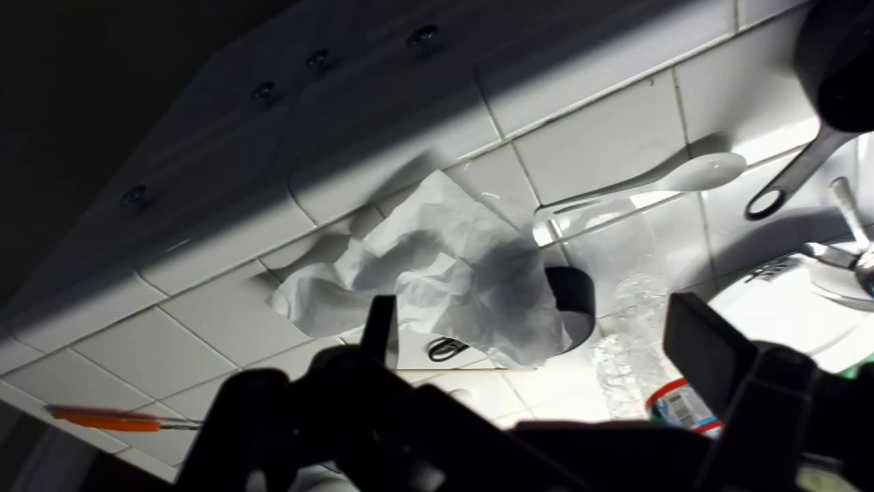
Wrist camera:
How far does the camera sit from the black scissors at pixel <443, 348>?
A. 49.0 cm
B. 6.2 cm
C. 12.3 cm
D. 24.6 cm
A.
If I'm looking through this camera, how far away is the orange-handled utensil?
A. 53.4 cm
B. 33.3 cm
A.
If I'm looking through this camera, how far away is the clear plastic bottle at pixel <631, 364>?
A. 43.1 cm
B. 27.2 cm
A.
